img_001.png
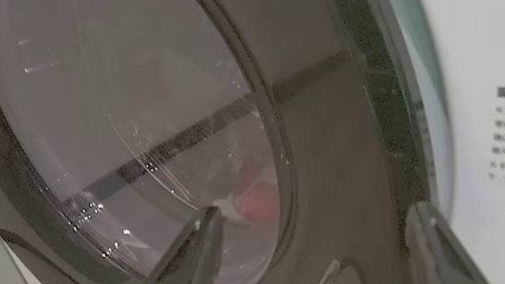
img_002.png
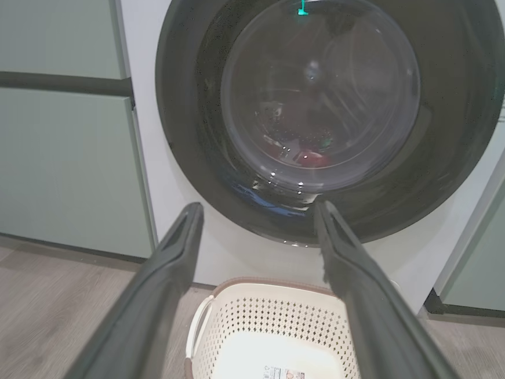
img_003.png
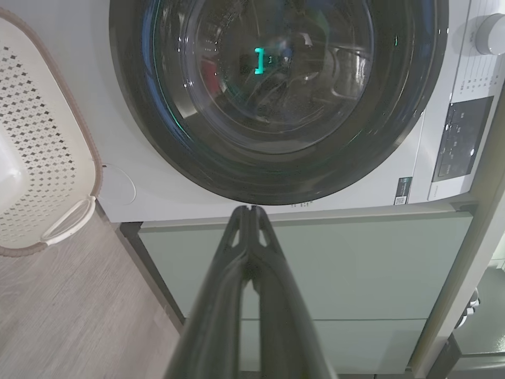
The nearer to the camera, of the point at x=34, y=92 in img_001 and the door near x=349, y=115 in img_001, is the door near x=349, y=115 in img_001.
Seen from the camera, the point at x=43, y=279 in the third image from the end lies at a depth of 475 mm.
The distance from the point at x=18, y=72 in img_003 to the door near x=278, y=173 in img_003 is 442 mm.
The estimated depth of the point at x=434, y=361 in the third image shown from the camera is 846 mm.
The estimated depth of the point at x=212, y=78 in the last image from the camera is 445 mm.
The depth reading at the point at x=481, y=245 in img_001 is 219 mm.
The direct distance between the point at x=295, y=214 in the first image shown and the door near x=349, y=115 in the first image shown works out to 68 mm.
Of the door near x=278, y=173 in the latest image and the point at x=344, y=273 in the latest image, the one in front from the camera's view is the door near x=278, y=173 in the latest image.
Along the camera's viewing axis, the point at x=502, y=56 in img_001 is 174 mm out.
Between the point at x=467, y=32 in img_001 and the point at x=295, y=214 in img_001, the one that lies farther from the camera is the point at x=295, y=214 in img_001.
